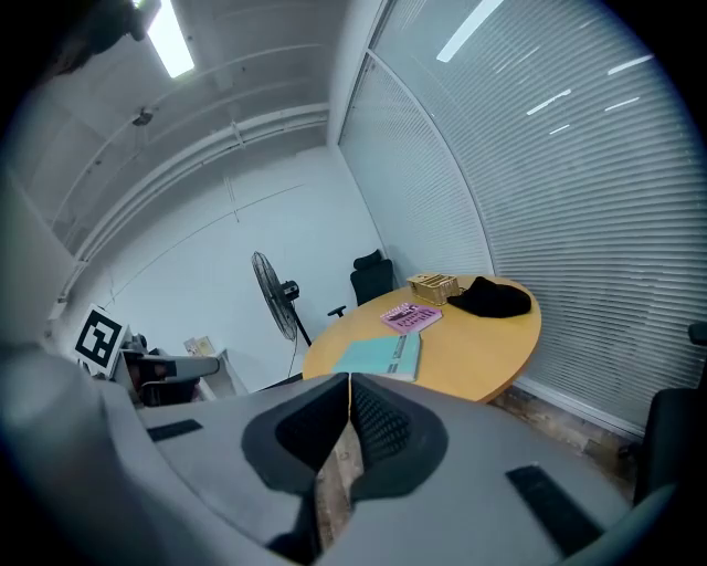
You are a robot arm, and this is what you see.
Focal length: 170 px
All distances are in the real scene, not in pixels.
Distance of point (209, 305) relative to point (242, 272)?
It's about 0.55 metres.

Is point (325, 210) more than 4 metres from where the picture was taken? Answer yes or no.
no

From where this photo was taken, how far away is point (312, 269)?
That's 1.76 metres.

